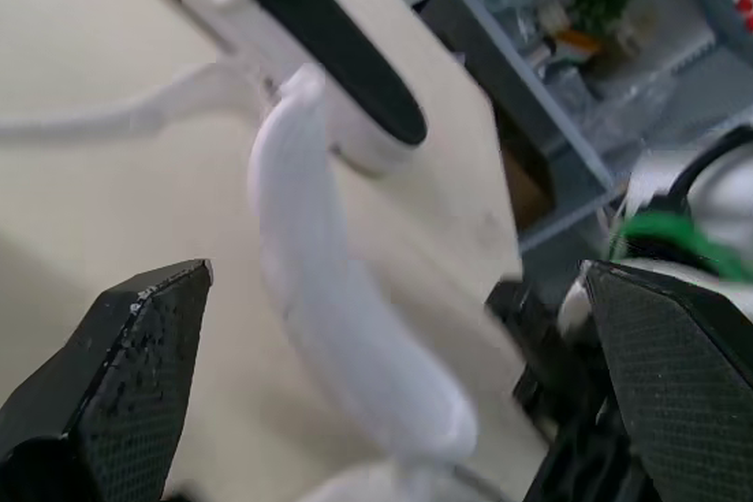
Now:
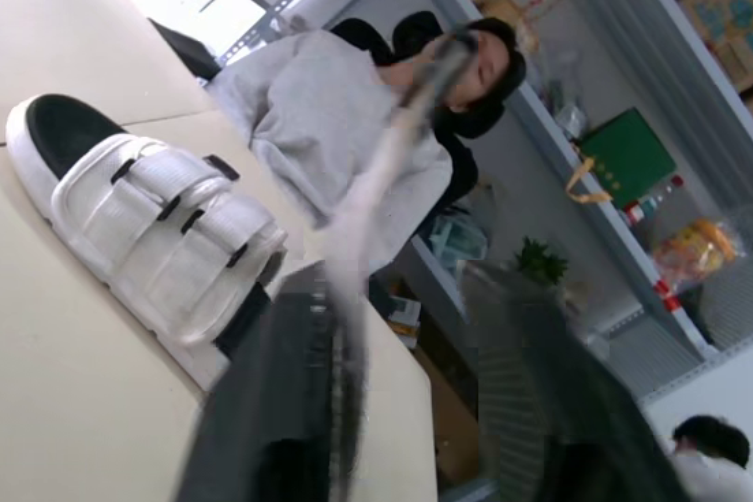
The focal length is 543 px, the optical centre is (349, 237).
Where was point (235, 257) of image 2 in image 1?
out of view
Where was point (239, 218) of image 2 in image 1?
out of view
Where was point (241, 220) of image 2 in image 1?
out of view
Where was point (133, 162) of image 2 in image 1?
out of view
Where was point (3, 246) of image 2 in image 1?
out of view
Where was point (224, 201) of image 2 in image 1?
out of view
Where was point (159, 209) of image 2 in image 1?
out of view
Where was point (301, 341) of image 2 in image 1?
on the gripper
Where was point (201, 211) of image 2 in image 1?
out of view
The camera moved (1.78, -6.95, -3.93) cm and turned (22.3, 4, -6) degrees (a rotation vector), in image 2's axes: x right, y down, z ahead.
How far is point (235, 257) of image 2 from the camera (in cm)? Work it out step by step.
In image 1: out of view, so can't triangulate
Depth by eye: about 27.7 cm
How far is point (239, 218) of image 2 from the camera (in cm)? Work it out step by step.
In image 1: out of view, so can't triangulate
Depth by eye: about 27.3 cm
